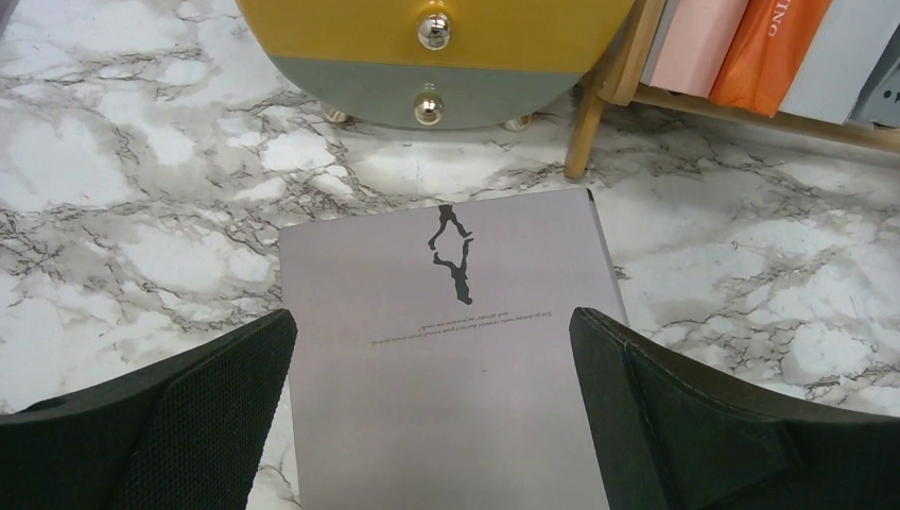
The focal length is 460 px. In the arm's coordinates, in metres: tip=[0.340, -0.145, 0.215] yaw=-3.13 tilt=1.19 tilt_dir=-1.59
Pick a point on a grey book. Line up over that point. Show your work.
Grey book: at (435, 292)
Going straight down, the gripper lands at: (424, 351)
Offset right in the image ≈ 0.006 m
Offset up in the image ≈ 0.030 m
Image right, in the arm's axes = (cos(yaw), sin(yaw)) = (cos(-3.13), sin(-3.13)) = (-1.000, -0.012)
Image up, in the arm's axes = (-sin(yaw), cos(yaw)) = (0.012, -1.000)
Move = offset right × image right + offset up × image up = 0.006 × (-1.000, -0.012) + 0.030 × (0.012, -1.000) = (-0.006, -0.030) m
Goal = tip + move = (0.340, -0.145) + (-0.006, -0.030) = (0.334, -0.175) m
Length of the move = √((-0.006)² + (-0.030)²) = 0.031 m
Lined up already (within 0.02 m)? 0.031 ≥ 0.02, so no
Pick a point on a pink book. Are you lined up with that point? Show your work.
Pink book: at (686, 41)
Going straight down, the gripper lands at: (424, 351)
Offset right in the image ≈ 0.142 m
Offset up in the image ≈ 0.164 m
Image right, in the arm's axes = (cos(yaw), sin(yaw)) = (cos(-3.13), sin(-3.13)) = (-1.000, -0.012)
Image up, in the arm's axes = (-sin(yaw), cos(yaw)) = (0.012, -1.000)
Move = offset right × image right + offset up × image up = 0.142 × (-1.000, -0.012) + 0.164 × (0.012, -1.000) = (-0.140, -0.166) m
Goal = tip + move = (0.340, -0.145) + (-0.140, -0.166) = (0.200, -0.311) m
Length of the move = √((-0.140)² + (-0.166)²) = 0.217 m
Lined up (within 0.02 m)? 0.217 ≥ 0.02, so no
